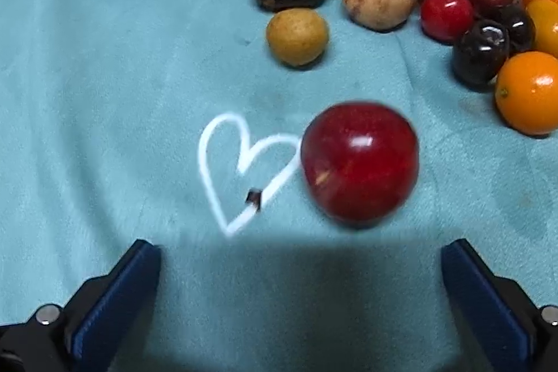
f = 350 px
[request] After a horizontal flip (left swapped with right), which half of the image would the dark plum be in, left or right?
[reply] Left.
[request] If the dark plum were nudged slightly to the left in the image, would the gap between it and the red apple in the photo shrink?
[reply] Yes.
